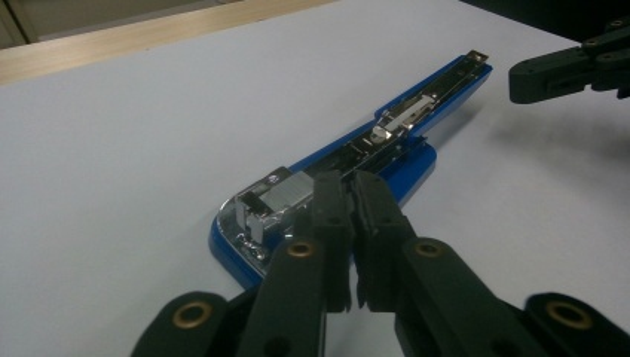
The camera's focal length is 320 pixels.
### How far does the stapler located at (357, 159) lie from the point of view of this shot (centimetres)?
Roughly 15.2 centimetres

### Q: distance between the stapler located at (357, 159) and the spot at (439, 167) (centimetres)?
Roughly 7.5 centimetres

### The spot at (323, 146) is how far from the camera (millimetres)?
Roughly 201 millimetres

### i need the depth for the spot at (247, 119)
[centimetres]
Roughly 21.0 centimetres

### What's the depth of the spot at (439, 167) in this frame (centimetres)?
Roughly 20.0 centimetres

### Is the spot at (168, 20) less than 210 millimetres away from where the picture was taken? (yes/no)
No

